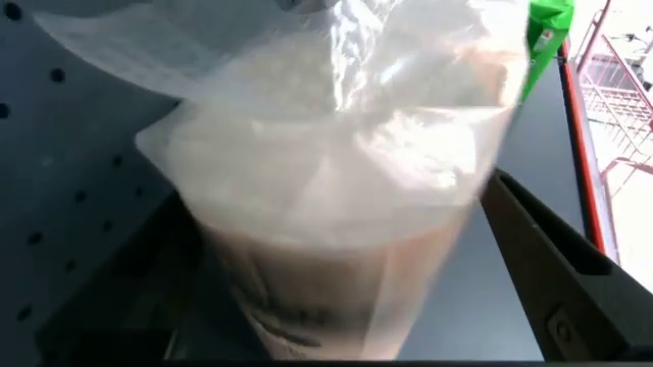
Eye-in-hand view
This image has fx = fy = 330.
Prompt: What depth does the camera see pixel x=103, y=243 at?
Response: about 186 millimeters

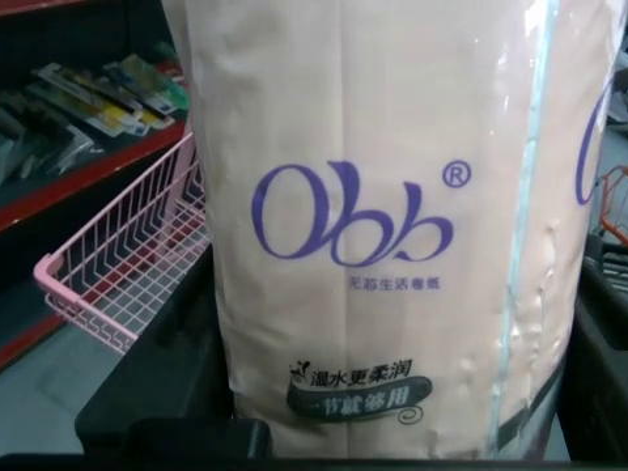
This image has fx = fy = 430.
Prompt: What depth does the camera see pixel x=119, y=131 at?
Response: about 1079 millimeters

